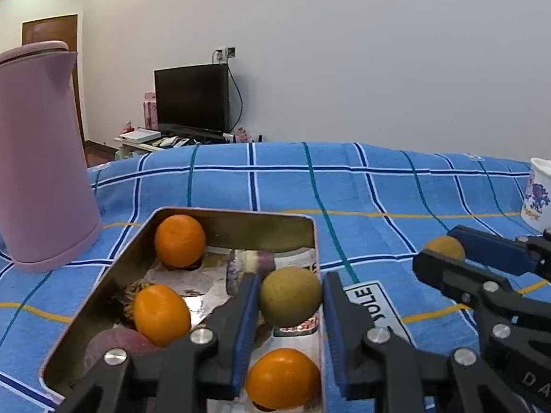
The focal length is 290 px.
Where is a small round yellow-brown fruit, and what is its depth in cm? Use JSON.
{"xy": [292, 291], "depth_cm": 10.9}
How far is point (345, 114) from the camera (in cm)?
142.4
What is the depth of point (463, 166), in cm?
40.9
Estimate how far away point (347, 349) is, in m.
0.07
